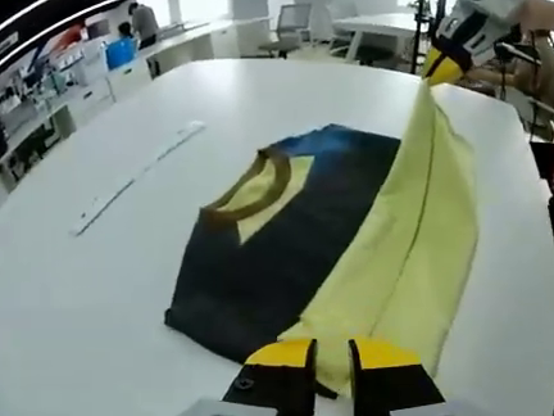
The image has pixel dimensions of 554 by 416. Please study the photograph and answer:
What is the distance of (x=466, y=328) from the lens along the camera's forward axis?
16.2 cm

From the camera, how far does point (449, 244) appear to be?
22.1 cm

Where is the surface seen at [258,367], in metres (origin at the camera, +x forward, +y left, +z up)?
(0.083, 0.009, -0.055)

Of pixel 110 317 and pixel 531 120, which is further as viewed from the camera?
pixel 531 120

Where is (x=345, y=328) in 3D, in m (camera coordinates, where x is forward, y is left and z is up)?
(0.183, -0.048, -0.089)

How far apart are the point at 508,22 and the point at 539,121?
5.013 ft

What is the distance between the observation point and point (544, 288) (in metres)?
0.159

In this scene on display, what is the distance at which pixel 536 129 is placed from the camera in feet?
3.323

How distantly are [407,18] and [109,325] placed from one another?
3317 millimetres

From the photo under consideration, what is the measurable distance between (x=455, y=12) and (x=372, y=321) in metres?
0.367

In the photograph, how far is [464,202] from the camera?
253 mm

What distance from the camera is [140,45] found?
3232 millimetres

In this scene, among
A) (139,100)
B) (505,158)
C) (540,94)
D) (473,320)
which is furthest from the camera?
(540,94)

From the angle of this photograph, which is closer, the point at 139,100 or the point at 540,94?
the point at 139,100

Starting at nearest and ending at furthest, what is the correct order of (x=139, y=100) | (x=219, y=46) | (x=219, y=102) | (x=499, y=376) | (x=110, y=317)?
(x=499, y=376)
(x=110, y=317)
(x=219, y=102)
(x=139, y=100)
(x=219, y=46)

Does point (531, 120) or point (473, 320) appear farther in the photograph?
point (531, 120)

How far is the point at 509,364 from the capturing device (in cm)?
12.7

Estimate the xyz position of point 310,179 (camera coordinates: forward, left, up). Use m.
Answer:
(0.313, -0.039, 0.034)

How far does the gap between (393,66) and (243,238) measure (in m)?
2.628

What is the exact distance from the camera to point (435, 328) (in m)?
0.169

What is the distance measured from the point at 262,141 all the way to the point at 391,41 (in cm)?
251.2

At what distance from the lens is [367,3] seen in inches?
129.43

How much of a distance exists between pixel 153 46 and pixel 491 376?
364.7cm
